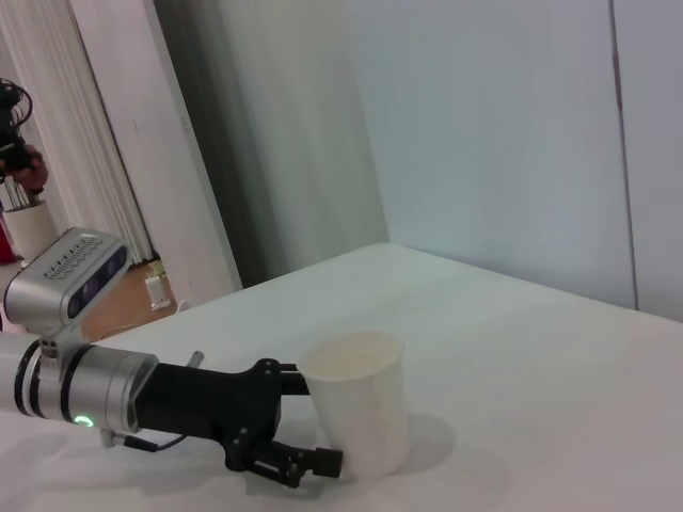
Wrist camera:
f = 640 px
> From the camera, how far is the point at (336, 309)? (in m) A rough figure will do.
0.72 m
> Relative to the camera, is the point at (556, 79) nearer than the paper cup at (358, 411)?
no
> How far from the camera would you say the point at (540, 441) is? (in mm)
432 mm
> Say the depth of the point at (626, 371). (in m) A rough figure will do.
0.49 m
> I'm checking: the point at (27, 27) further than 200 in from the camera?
no
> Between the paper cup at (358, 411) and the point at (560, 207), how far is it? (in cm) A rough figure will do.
31 cm
